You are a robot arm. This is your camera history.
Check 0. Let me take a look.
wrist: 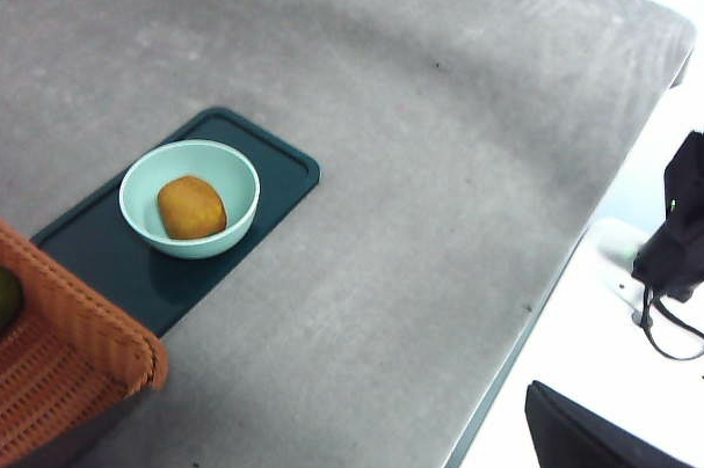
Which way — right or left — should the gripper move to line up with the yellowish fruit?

left

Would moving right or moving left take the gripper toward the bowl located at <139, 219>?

left

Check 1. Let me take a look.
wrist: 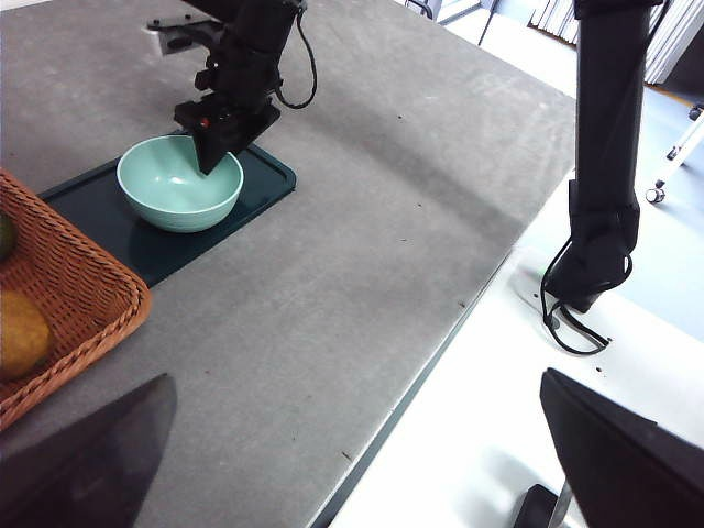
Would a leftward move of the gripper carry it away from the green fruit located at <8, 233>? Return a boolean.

false

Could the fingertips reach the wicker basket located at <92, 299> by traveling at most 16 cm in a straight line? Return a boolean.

false

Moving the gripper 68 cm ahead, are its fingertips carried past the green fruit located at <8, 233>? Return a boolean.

true

